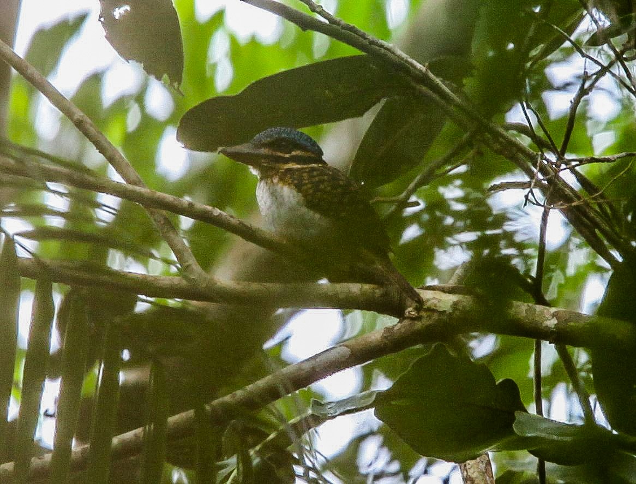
<question>Need depth of the large dark leaf at pixel [289, 101] from the camera. In meters, please. No need to be exact. Number only.</question>
<answer>0.71</answer>
